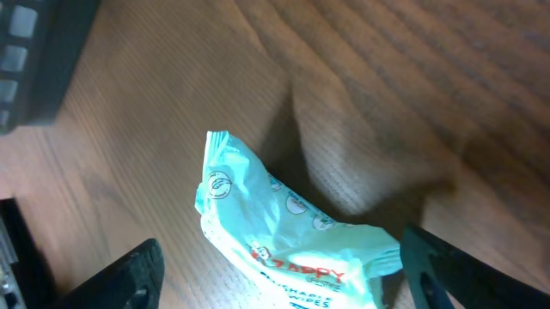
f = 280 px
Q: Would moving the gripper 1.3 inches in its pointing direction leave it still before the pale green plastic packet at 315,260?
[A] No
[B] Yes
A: A
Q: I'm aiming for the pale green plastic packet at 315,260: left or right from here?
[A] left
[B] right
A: B
